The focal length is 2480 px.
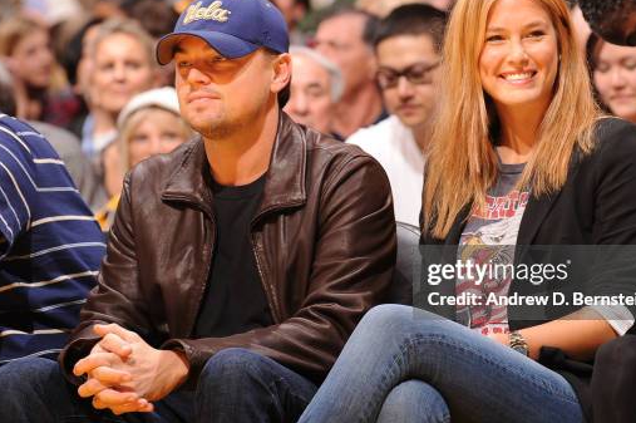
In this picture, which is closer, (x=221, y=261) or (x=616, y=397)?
(x=616, y=397)

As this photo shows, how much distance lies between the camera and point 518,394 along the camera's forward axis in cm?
529

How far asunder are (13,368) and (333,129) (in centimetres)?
478

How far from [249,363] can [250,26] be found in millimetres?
1253

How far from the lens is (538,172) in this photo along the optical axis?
19.6ft

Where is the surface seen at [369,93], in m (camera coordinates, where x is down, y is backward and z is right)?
(-0.52, -10.93, 0.23)

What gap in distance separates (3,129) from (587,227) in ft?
5.03

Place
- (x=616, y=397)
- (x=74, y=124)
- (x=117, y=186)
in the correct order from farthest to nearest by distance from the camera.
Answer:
(x=74, y=124) > (x=117, y=186) > (x=616, y=397)

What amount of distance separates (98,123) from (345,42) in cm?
129

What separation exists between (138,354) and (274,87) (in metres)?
1.10

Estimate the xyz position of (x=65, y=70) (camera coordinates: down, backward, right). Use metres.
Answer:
(-0.71, -12.62, -1.28)

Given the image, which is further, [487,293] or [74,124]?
[74,124]

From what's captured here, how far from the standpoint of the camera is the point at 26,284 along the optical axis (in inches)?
252

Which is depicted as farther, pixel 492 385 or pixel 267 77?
pixel 267 77

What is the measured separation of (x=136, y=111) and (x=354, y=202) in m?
3.72

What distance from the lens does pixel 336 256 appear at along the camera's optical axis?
5.89 meters

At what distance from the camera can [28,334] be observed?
634 cm

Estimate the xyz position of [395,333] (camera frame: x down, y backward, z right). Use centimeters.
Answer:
(26, -526, 17)

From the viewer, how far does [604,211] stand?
5755mm

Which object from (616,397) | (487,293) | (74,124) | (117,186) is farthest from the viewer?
(74,124)

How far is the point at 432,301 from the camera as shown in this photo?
5792mm

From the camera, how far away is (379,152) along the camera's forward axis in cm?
901

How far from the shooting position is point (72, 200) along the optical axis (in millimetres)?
6554
